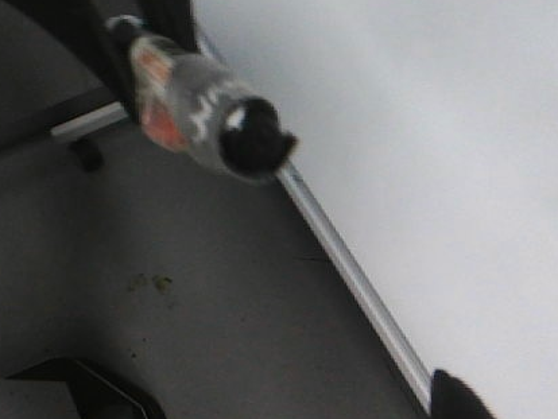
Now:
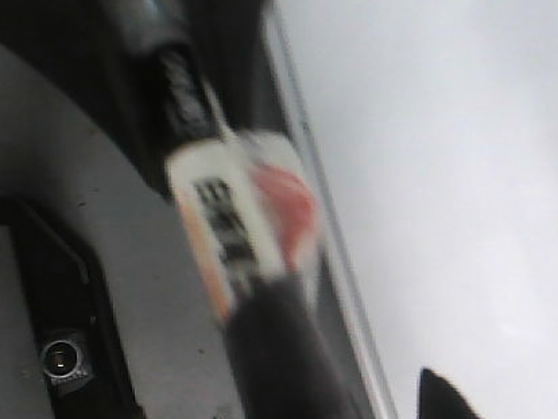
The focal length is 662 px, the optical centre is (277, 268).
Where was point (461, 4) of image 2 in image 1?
[409, 17]
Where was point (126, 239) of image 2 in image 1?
[180, 380]
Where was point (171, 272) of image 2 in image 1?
[230, 403]
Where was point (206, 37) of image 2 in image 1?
moved
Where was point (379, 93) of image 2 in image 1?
[362, 119]
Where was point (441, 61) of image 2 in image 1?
[406, 70]
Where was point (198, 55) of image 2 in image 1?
moved
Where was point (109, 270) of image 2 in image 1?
[170, 413]
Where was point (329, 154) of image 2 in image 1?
[333, 191]
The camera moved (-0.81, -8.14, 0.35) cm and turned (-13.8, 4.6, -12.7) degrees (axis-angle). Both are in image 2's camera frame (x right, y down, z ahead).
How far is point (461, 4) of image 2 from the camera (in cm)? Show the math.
In image 1: (409, 17)
Lens distortion: small
With the camera's turn undone = (409, 17) rotated by (13.8, -4.6, 12.7) degrees = (444, -145)
Parallax in y = -145 − 4 = -149 px
Pixels from centre = -145 − 268 = -413 px
Depth = (focal length × move down − pixels from centre × move ahead) ÷ parallax = (662 × (-8.14) − (-413) × 0.35) ÷ (-149) = (-5388.68 − (-144.55)) ÷ (-149) = -5244.13 ÷ (-149) = 35.2 cm
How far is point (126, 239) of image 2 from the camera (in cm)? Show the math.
In image 1: (180, 380)
Lens distortion: small
With the camera's turn undone = (180, 380) rotated by (13.8, -4.6, 12.7) degrees = (121, 191)
Parallax in y = 191 − 239 = -48 px
Pixels from centre = 191 − 268 = -77 px
Depth = (focal length × move down − pixels from centre × move ahead) ÷ parallax = (662 × (-8.14) − (-77) × 0.35) ÷ (-48) = (-5388.68 − (-26.95)) ÷ (-48) = -5361.73 ÷ (-48) = 111.7 cm
